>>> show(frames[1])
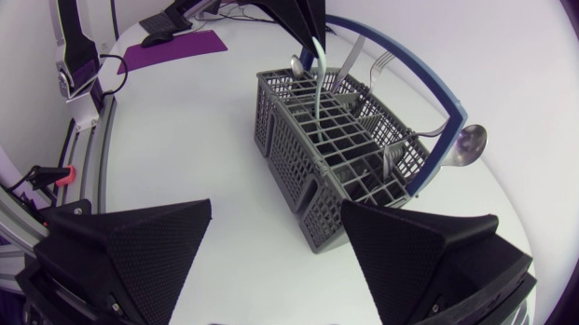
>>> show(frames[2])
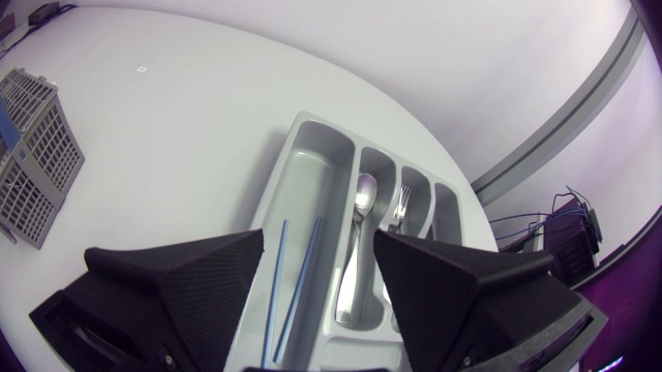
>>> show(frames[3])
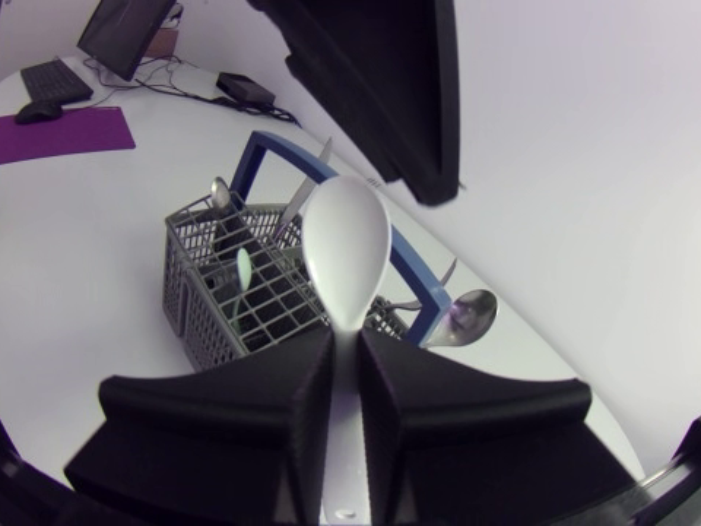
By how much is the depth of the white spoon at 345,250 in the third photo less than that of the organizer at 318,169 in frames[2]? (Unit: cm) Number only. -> 23.2
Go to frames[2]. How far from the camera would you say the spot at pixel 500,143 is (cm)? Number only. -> 62.7
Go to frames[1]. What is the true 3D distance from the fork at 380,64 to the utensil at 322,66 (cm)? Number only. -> 14.5
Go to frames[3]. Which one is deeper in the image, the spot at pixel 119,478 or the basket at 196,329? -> basket at 196,329
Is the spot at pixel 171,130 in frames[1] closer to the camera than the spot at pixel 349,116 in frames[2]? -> Yes.
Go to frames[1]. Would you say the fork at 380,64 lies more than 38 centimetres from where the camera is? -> No.
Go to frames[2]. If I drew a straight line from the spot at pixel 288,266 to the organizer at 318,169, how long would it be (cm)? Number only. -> 14.2
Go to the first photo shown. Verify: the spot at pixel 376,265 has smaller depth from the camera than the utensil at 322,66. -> Yes.
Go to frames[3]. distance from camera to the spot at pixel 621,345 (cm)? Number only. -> 53.5
